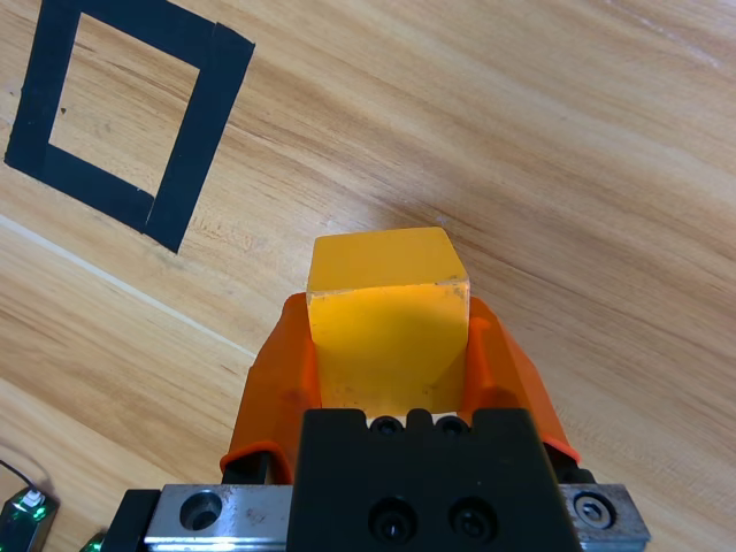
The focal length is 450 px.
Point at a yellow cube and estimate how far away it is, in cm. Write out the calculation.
Position in the image: (386, 292)
Edges: (310, 328), (467, 317)
Apparent size = √((467 − 310)² + (328 − 317)²) = 157 px
Physical size ≈ 4.0 cm
Distance = focal length × physical size ÷ apparent size = 450 × 4.0 ÷ 157 = 11.5 cm
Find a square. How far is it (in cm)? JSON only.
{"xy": [202, 43], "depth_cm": 19.5}
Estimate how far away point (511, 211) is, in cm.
18.8
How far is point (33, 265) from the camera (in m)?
0.235
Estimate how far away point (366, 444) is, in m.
0.075
